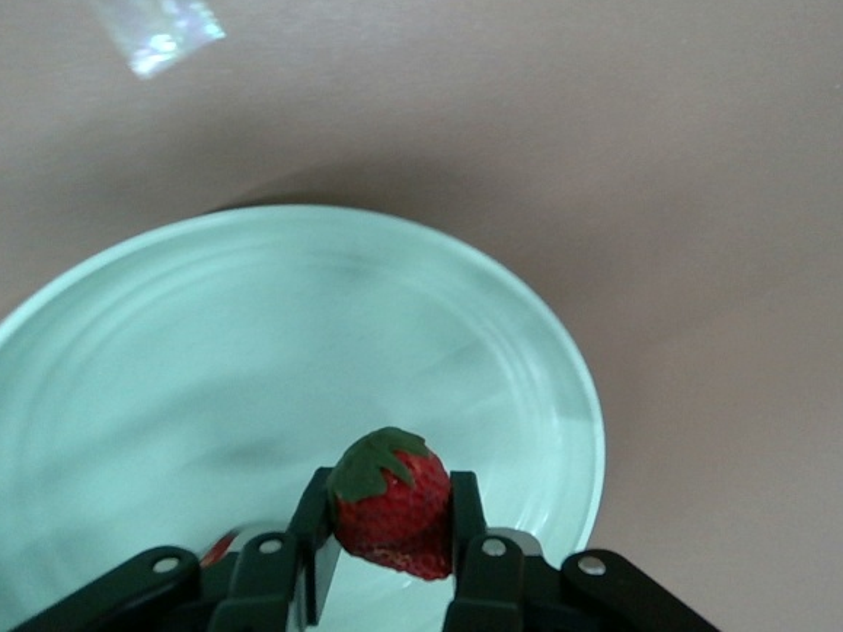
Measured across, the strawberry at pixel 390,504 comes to 2.9 centimetres.
